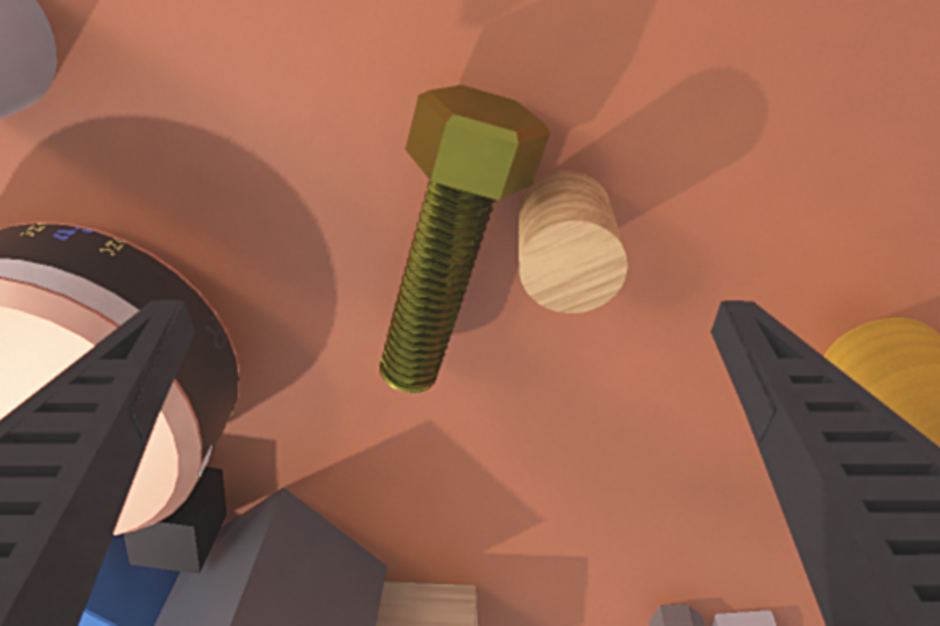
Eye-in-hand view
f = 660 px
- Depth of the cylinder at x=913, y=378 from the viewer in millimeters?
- 149 mm
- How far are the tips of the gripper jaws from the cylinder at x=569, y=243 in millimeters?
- 30 mm
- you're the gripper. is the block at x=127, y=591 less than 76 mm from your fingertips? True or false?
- false
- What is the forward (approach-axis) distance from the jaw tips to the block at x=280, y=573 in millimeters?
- 7 mm
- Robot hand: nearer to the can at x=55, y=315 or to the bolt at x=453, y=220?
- the bolt
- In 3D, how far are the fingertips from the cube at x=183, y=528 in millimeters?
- 130 mm
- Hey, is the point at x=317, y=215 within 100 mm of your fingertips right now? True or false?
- true
